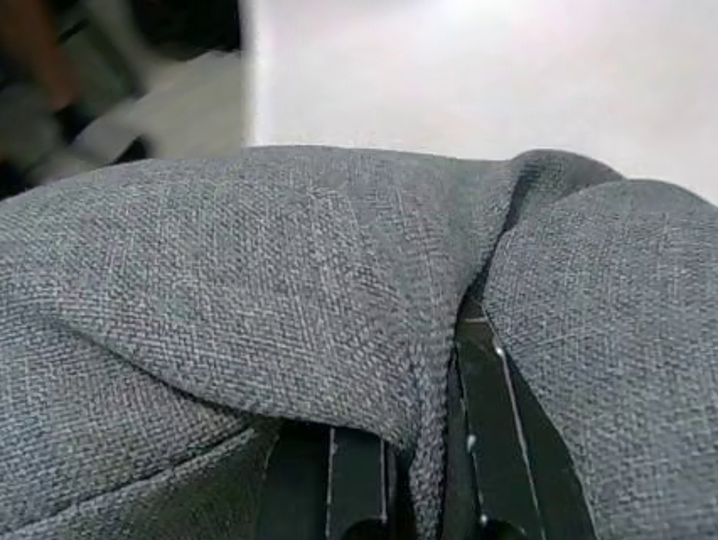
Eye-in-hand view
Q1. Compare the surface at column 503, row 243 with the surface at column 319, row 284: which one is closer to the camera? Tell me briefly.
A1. the surface at column 319, row 284

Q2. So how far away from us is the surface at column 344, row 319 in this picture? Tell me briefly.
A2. I'd say 7.8 cm.

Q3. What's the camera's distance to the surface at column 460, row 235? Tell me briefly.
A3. 10.6 cm or so.

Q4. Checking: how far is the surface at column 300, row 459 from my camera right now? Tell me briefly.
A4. Roughly 7.3 cm from the viewpoint.

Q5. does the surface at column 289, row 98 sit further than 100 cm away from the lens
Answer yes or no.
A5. no

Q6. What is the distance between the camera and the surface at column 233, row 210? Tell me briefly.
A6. About 9.0 cm from the camera.

